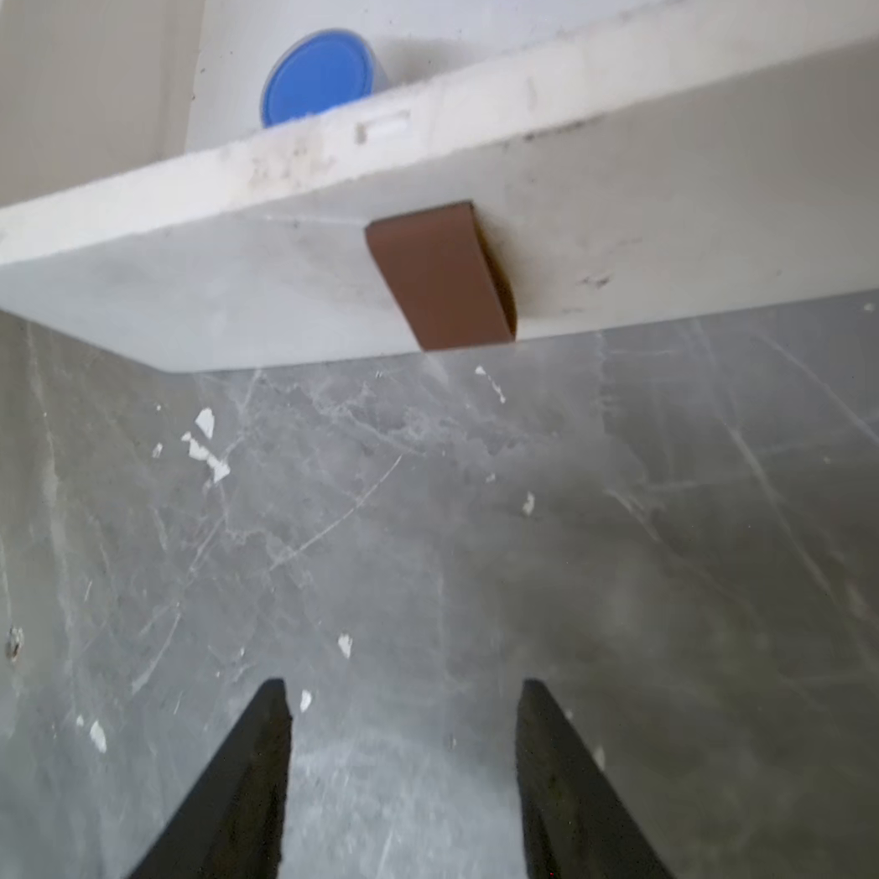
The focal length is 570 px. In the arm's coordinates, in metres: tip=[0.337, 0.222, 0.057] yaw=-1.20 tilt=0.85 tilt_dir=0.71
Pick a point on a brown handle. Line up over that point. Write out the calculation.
Brown handle: at (439, 277)
Where the gripper would land: (461, 674)
Offset right in the image: about 0.012 m (measured in the arm's xy plane; from this camera angle, the point appears left of the landing spot)
Offset up in the image: about 0.067 m
Image right, in the arm's axes = (cos(yaw), sin(yaw)) = (cos(-1.20), sin(-1.20)) = (0.362, -0.932)
Image up, in the arm's axes = (-sin(yaw), cos(yaw)) = (0.932, 0.362)
Move = offset right * image right + offset up * image up = 0.012 * (0.362, -0.932) + 0.067 * (0.932, 0.362) = (0.067, 0.013) m
New position = tip + move = (0.337, 0.222) + (0.067, 0.013) = (0.404, 0.235) m
Distance to move = sqrt(0.067^2 + 0.013^2) = 0.068 m
Already lined up (within 0.02 m)? 0.068 >= 0.02, so no
